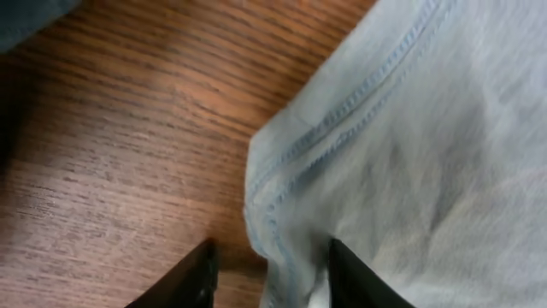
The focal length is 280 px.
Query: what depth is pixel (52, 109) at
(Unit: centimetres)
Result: 8.3 centimetres.
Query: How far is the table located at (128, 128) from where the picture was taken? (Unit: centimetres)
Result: 8.6 centimetres.
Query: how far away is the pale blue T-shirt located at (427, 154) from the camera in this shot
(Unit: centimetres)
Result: 9.4 centimetres.
